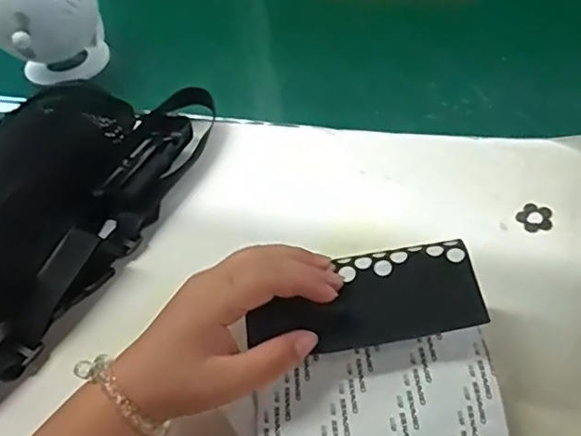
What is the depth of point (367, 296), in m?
0.307
